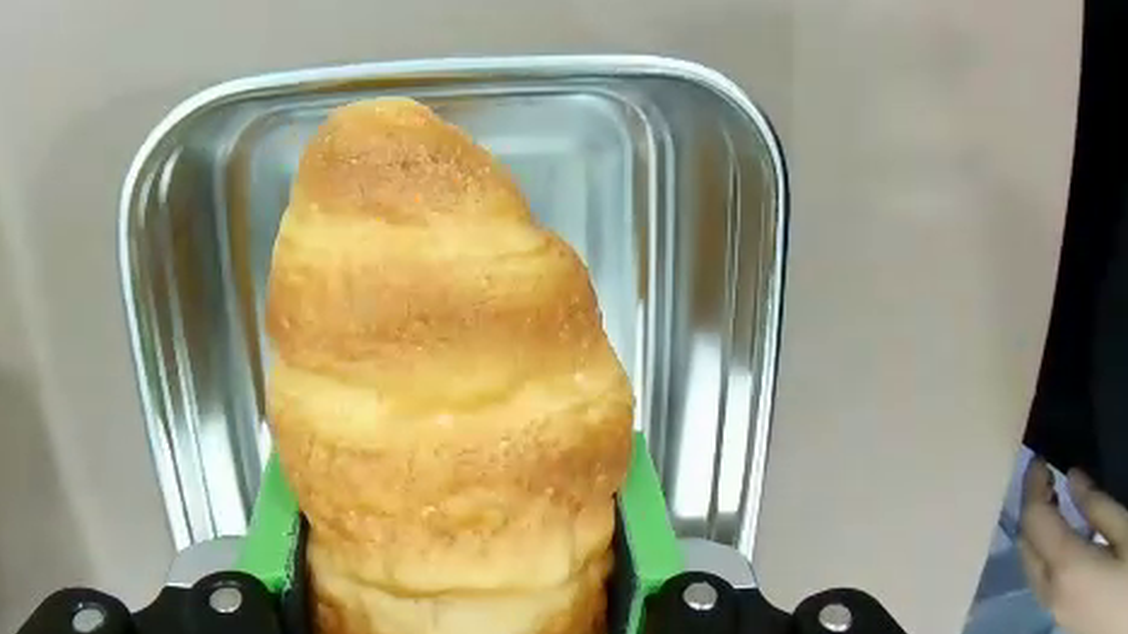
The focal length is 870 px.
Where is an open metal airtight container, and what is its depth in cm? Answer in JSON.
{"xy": [743, 343], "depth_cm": 18.1}
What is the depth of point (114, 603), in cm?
9.6
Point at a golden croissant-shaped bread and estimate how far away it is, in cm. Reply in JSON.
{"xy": [442, 370], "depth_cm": 10.9}
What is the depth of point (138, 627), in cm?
9.7
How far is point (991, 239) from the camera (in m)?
0.230
